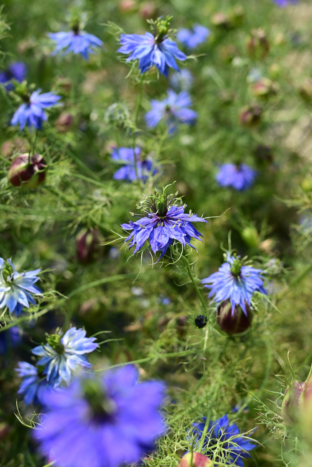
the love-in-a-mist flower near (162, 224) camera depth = 27 cm
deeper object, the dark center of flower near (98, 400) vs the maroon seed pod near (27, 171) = the maroon seed pod
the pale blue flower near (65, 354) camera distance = 30 cm
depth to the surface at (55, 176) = 34 cm
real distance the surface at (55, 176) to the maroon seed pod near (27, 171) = 4 cm
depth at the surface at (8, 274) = 30 cm
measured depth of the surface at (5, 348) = 38 cm
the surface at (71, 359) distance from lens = 29 cm
